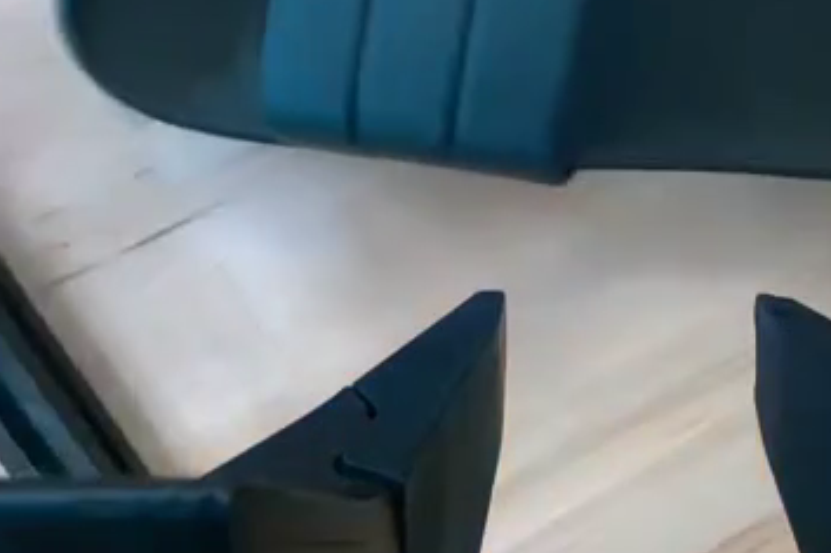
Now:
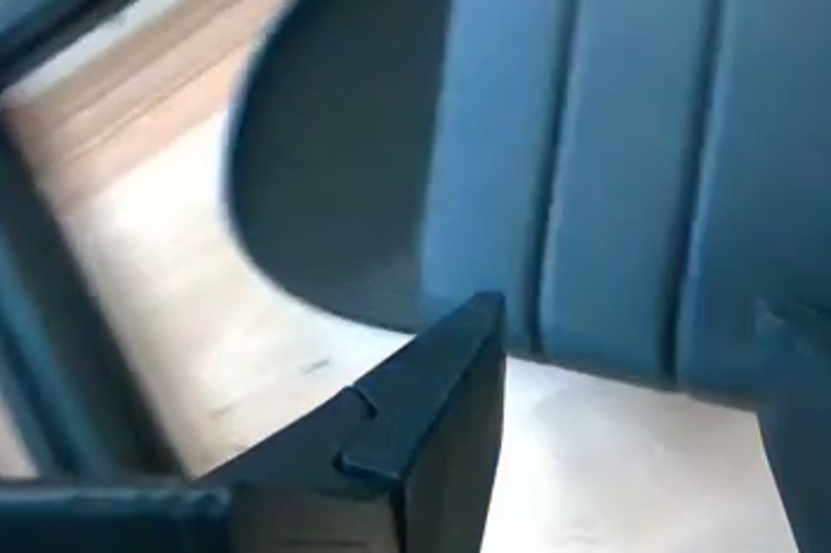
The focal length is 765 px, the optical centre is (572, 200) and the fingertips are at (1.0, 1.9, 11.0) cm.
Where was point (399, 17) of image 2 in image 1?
out of view
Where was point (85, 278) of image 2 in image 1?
out of view
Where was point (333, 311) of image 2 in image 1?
[167, 122]
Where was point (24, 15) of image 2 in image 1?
out of view
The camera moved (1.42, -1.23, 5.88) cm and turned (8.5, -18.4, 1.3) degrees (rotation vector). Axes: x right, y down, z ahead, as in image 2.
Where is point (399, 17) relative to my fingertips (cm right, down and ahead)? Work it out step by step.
Match in image 1: out of view, so can't triangulate
Depth: about 16.9 cm
Right of the camera = (x - centre x) * depth / focal length = (399 - 572) * 16.9 / 765 = -3.8 cm
Down from the camera = (y - centre y) * depth / focal length = (17 - 200) * 16.9 / 765 = -4.0 cm
Offset = (right, down, depth) - fingertips = (-3.8, -4.0, 16.9) - (1.0, 1.9, 11.0) = (-4.8, -5.9, 5.9) cm
Would the fingertips close on that exact spot? no
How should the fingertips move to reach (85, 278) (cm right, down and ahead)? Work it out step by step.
Match in image 1: out of view, so can't triangulate
Depth: about 19.8 cm
Right of the camera = (x - centre x) * depth / focal length = (85 - 572) * 19.8 / 765 = -12.6 cm
Down from the camera = (y - centre y) * depth / focal length = (278 - 200) * 19.8 / 765 = 2.0 cm
Offset = (right, down, depth) - fingertips = (-12.6, 2.0, 19.8) - (1.0, 1.9, 11.0) = (-13.6, 0.1, 8.8) cm
Would the fingertips close on that exact spot? no
